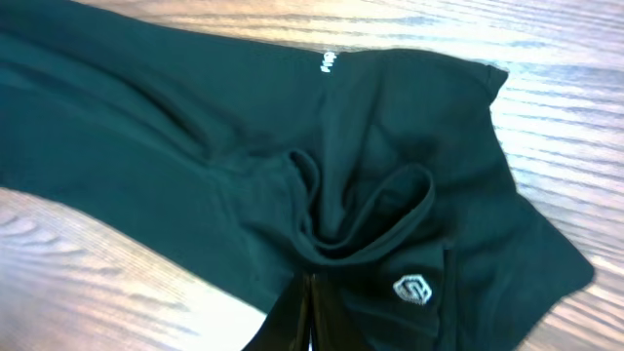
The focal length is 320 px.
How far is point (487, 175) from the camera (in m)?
0.21
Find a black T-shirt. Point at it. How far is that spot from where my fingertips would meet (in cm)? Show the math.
Where the fingertips would meet: at (308, 290), depth ≈ 9.5 cm
Black T-shirt: at (280, 161), depth ≈ 24.1 cm
Forward = object depth - fingertip depth = 24.1 - 9.5 = 14.6 cm
Right of the fingertips ≈ -2.2 cm
Down from the fingertips ≈ -4.5 cm
Straight-line distance = √(forward² + right² + down²) = √(14.6² + (-2.2)² + (-4.5)²) = 15.4 cm
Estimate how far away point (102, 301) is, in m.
0.31
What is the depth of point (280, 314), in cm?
6.7
